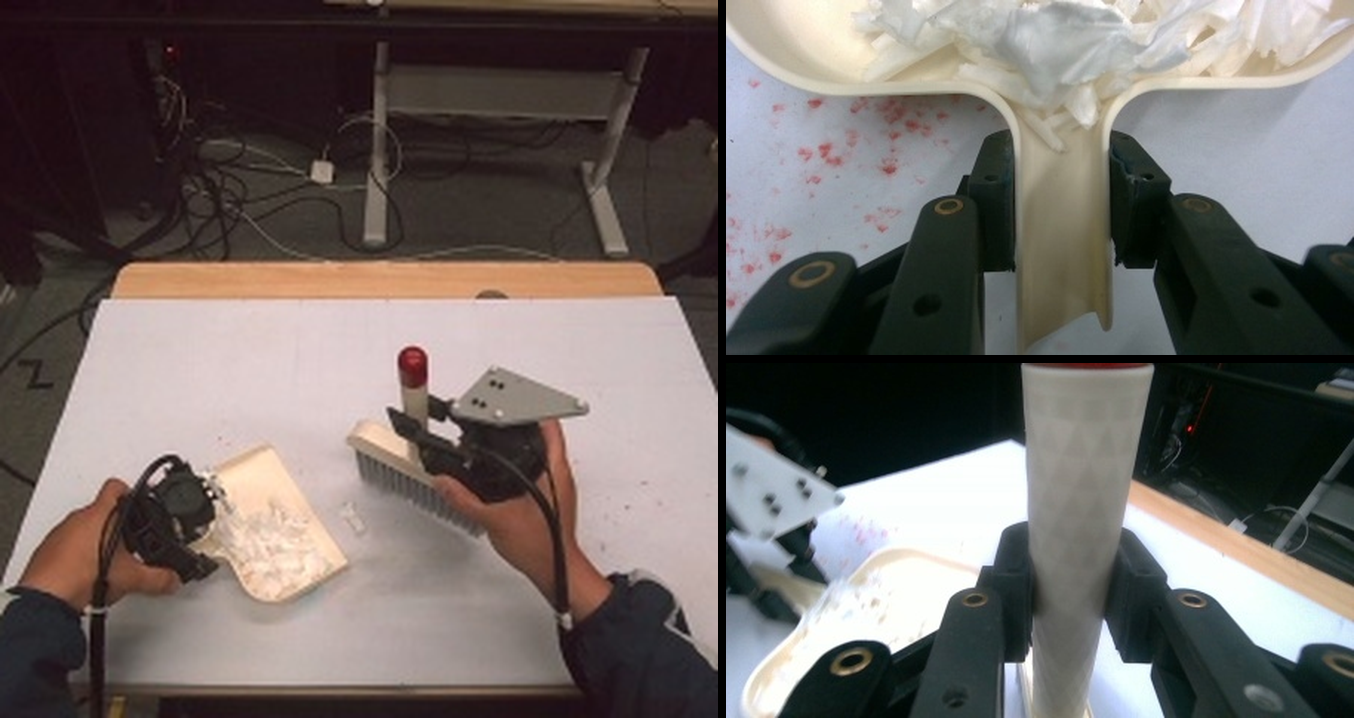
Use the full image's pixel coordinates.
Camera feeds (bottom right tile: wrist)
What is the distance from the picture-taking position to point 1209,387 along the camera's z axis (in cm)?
169.1

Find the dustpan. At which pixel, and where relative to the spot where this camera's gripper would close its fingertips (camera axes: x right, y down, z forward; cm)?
(875, 607), offset (-15.2, 5.2, 16.6)

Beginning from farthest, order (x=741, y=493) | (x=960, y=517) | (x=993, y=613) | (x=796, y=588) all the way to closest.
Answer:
(x=960, y=517) > (x=796, y=588) > (x=741, y=493) > (x=993, y=613)

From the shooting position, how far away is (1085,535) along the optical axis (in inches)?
2.91

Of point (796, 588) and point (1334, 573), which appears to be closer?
point (796, 588)

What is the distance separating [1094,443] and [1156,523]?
383 millimetres

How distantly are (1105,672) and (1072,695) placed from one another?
0.476ft

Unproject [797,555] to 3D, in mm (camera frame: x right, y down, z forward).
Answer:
(-194, 13, 257)

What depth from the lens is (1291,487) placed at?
4.686 feet

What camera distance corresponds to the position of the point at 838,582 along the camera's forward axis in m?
0.294

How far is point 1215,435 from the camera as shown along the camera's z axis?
1760 millimetres

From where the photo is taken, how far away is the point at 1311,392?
2.730ft

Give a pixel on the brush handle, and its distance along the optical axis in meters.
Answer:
[1085, 511], 0.070 meters

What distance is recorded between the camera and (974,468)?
1.615 feet

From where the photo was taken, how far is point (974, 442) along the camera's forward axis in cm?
137.0

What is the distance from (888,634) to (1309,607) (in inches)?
15.93

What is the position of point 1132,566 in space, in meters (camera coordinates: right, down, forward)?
(0.023, 0.006, 0.078)

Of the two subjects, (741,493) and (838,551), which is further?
(838,551)

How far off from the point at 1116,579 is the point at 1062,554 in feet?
0.057
